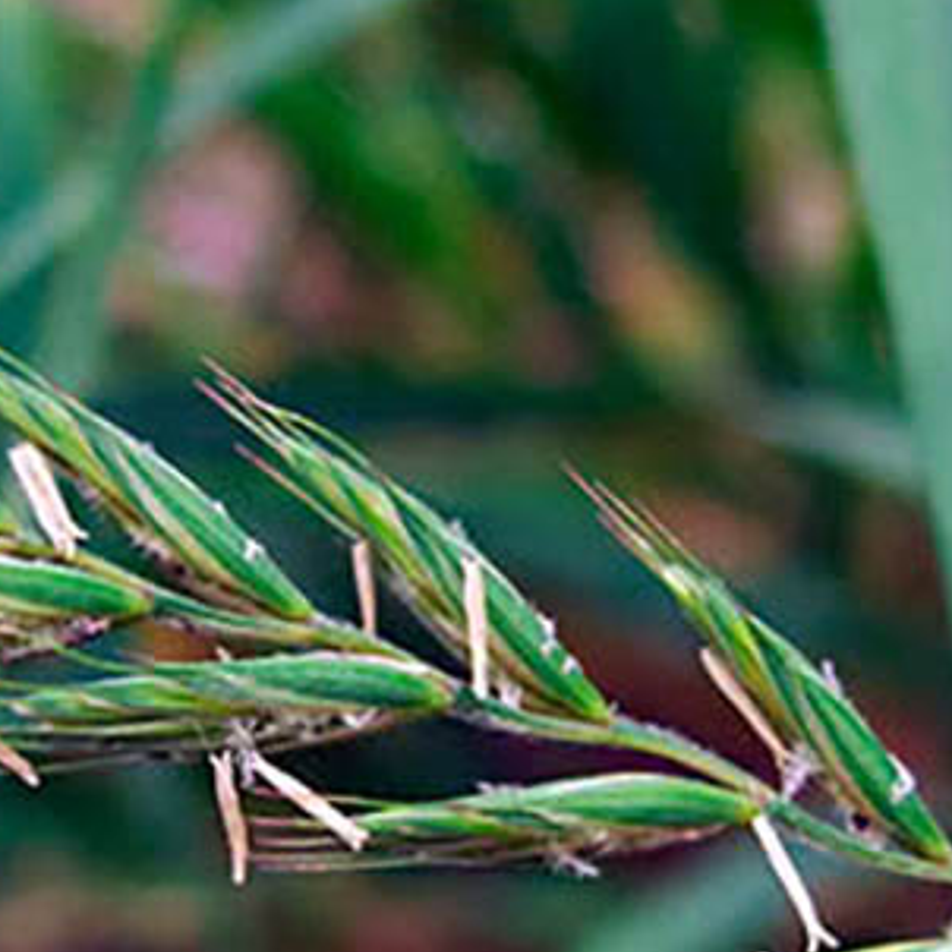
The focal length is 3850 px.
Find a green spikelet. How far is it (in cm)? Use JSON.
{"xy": [515, 821], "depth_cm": 10.8}
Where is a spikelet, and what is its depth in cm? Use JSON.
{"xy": [780, 685], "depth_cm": 11.1}
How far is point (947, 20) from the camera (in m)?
0.14
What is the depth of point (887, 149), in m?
0.14
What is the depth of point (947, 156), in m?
0.14
